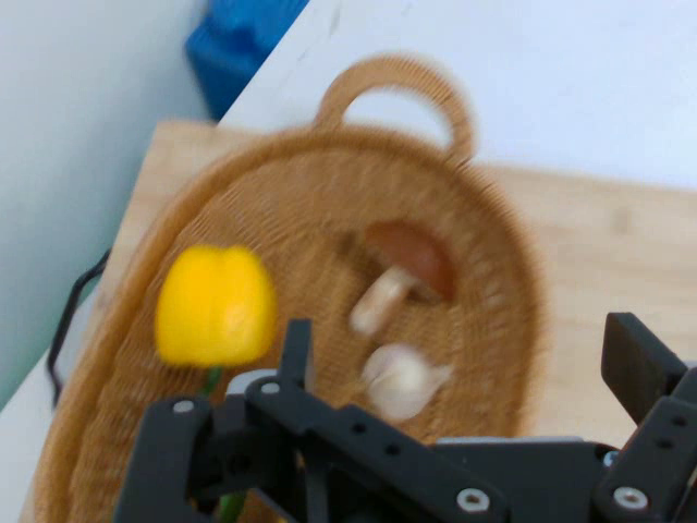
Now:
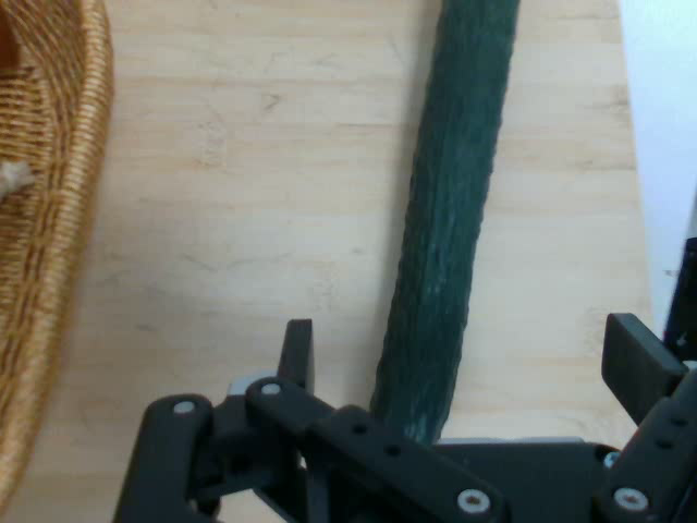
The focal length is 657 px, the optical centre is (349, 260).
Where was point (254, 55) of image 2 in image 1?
[602, 305]
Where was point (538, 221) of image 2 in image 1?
out of view
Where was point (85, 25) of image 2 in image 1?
[540, 297]
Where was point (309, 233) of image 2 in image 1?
hidden
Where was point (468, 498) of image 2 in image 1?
on the gripper
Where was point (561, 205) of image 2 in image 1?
out of view
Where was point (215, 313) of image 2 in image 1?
hidden
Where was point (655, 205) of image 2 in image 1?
out of view
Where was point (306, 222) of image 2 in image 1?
hidden
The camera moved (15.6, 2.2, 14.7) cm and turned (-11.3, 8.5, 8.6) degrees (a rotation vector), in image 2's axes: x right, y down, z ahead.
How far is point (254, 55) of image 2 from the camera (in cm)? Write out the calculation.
Same point in image 1: (602, 305)
Lens distortion: small
Corrected for the turn = (602, 305) rotated by (11.3, -8.5, -8.6) degrees = (492, 146)
Disparity in x = 492 - 254 = 238 px
Pixels from centre = 492 - 349 = 143 px
Depth = (focal length * move right - pixels from centre * move ahead) / disparity = (657 * 15.6 - 143 * 14.7) / 238 = (10249.2 - 2102.1) / 238 = 8147.1 / 238 = 34.2 cm
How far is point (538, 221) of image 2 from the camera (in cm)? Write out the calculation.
Same point in image 1: out of view, so can't triangulate
Depth ~ 33.9 cm
